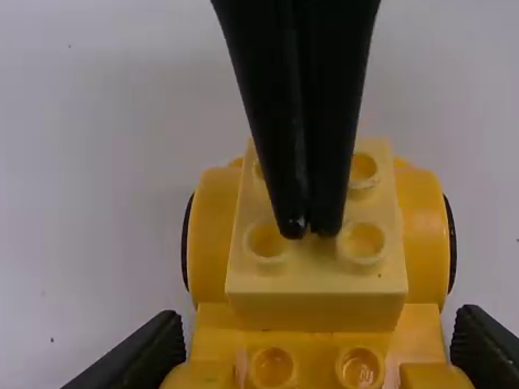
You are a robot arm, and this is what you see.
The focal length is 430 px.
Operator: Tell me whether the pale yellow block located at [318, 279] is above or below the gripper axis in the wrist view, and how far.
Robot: 26 millimeters up
